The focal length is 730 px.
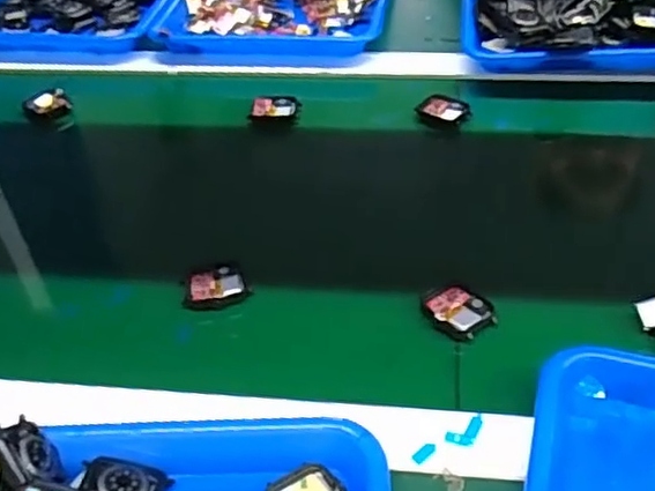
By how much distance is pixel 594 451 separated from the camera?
0.399 meters

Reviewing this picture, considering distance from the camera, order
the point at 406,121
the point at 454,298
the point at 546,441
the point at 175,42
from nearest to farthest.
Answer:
the point at 546,441, the point at 454,298, the point at 406,121, the point at 175,42

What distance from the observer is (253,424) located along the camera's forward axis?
38.9cm

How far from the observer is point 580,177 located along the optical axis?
1.073 meters

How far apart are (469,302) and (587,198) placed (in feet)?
2.132

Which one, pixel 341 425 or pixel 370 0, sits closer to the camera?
pixel 341 425

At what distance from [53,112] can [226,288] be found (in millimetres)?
312

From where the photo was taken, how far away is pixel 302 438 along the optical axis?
38.8 centimetres

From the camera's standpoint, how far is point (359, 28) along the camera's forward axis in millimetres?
773

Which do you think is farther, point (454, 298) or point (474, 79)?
point (474, 79)

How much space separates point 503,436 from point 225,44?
1.716ft

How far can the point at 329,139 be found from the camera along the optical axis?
655mm

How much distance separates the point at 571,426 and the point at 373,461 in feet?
0.386

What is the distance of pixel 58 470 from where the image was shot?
388 mm

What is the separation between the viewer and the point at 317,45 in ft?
2.491

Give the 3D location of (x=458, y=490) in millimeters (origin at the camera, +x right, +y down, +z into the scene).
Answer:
(70, 132, 390)

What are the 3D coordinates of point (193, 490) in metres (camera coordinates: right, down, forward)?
(-0.072, 0.132, 0.392)

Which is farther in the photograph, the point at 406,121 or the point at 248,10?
the point at 248,10

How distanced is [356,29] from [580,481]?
0.537m

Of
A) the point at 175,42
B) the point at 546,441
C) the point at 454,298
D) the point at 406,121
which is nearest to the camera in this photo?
the point at 546,441

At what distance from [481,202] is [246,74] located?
268 mm

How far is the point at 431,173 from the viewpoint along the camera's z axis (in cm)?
65.3

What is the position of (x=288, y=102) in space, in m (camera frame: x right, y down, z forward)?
(-0.037, -0.135, 0.682)
